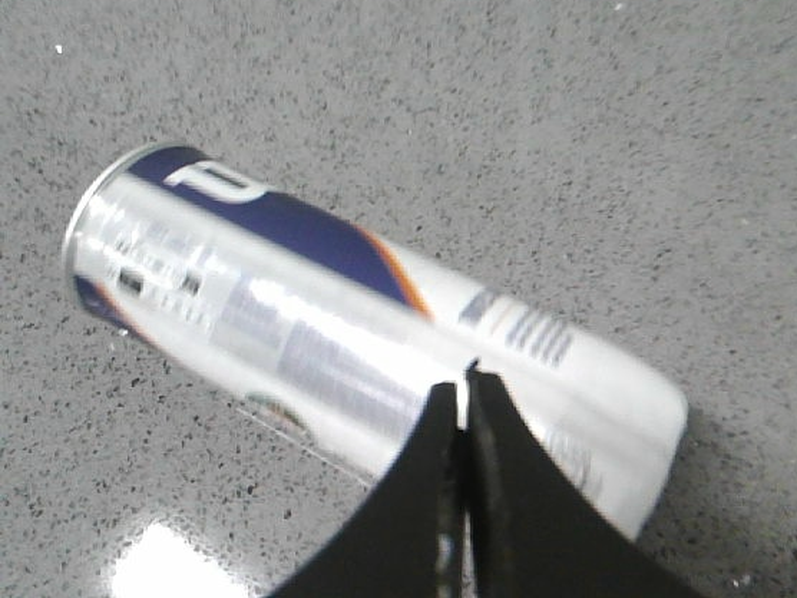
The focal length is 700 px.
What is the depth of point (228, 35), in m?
0.377
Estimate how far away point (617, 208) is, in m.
0.316
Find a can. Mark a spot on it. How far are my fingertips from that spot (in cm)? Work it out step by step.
Where the fingertips would meet: pixel (472, 431), depth ≈ 11.7 cm
Can: pixel (326, 324), depth ≈ 18.4 cm
Forward = object depth - fingertip depth = 18.4 - 11.7 = 6.7 cm
Right of the fingertips ≈ -3.6 cm
Down from the fingertips ≈ -0.9 cm
Total distance = sqrt(forward^2 + right^2 + down^2) = sqrt(6.7^2 + (-3.6)^2 + (-0.9)^2) = 7.7 cm
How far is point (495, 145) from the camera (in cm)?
33.6
